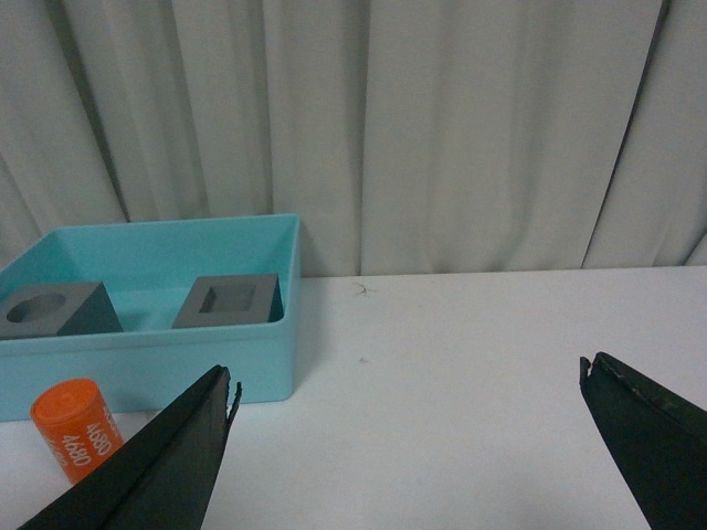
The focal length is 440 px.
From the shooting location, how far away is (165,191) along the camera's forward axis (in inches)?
21.39

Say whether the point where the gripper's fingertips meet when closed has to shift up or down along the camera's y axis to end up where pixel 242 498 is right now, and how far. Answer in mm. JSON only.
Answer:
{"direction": "down", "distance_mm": 158}

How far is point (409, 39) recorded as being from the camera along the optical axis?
44.7 centimetres

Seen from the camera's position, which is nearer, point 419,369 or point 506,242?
point 419,369

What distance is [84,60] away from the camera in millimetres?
479

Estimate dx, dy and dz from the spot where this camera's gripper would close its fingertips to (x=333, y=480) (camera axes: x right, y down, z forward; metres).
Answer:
(-0.025, 0.149, 0.256)

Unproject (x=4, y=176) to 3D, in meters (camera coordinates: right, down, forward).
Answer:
(-0.432, -0.117, 0.539)

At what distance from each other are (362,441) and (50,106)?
492 millimetres

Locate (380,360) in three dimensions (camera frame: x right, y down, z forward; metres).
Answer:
(0.028, 0.098, 0.478)

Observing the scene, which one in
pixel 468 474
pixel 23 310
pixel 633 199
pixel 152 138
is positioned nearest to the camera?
pixel 468 474

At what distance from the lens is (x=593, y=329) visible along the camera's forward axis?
0.52 m

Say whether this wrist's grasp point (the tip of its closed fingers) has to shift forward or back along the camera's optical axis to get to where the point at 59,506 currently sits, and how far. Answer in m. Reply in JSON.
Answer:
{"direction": "back", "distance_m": 0.038}

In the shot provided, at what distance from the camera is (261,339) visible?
0.38 metres

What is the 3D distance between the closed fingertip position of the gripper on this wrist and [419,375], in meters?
0.37

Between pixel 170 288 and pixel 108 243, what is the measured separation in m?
0.10

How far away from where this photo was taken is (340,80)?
19.04 inches

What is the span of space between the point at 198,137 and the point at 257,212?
11.7 centimetres

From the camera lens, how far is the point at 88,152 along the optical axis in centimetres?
52.1

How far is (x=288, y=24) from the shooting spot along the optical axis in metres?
0.44

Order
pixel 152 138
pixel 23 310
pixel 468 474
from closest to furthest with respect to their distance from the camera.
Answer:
pixel 468 474, pixel 23 310, pixel 152 138

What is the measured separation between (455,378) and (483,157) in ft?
0.88

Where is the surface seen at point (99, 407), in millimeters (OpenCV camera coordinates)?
(-197, 106, 337)

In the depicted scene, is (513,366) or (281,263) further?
(281,263)

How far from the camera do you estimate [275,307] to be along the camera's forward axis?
0.44 metres

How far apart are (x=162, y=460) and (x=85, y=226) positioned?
0.58 meters

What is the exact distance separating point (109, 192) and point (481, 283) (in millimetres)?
500

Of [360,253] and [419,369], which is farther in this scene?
[360,253]
